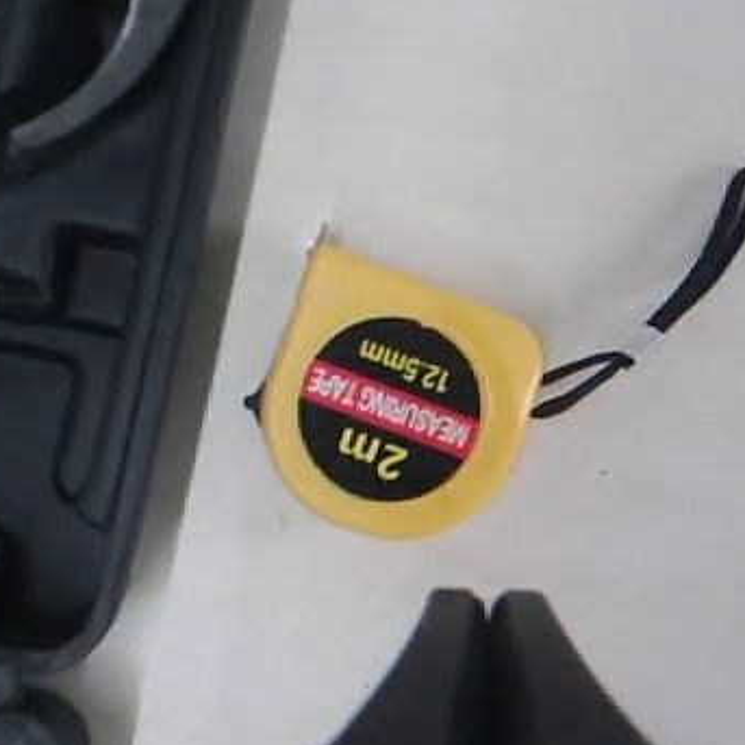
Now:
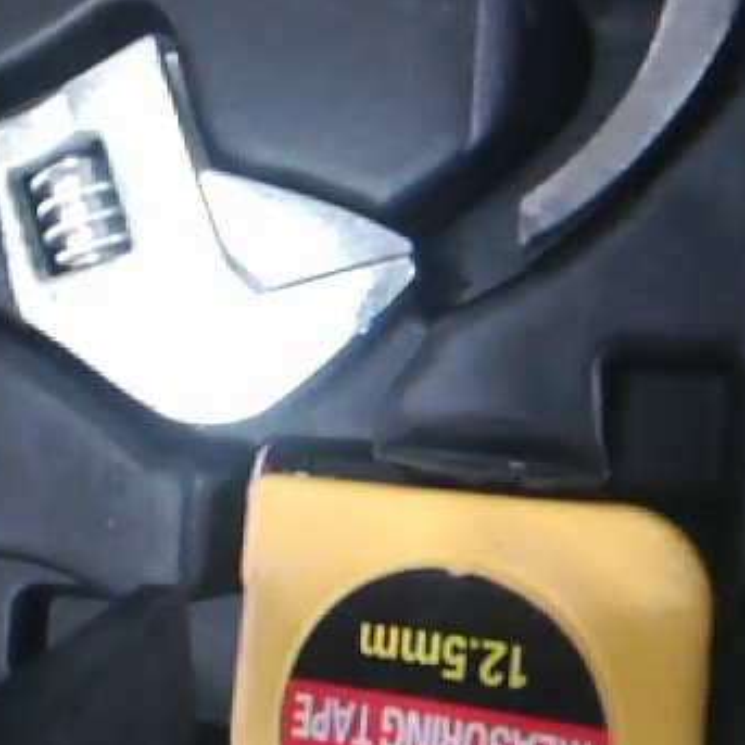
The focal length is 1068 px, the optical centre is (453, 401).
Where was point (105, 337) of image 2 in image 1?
out of view
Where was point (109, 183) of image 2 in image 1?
out of view
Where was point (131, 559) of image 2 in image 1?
out of view
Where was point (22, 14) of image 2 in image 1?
out of view
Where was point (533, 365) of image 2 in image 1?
[15, 231]
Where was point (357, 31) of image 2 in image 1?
out of view
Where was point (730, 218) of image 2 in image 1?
[141, 165]
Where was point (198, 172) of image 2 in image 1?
out of view
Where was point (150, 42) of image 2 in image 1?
out of view
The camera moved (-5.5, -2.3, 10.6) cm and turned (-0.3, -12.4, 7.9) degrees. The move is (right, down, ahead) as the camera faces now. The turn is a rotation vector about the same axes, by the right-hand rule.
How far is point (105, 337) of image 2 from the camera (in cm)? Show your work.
Same point in image 1: out of view, so can't triangulate
Estimated depth ≈ 13.8 cm
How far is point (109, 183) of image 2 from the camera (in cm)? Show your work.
Same point in image 1: out of view, so can't triangulate
Estimated depth ≈ 13.7 cm
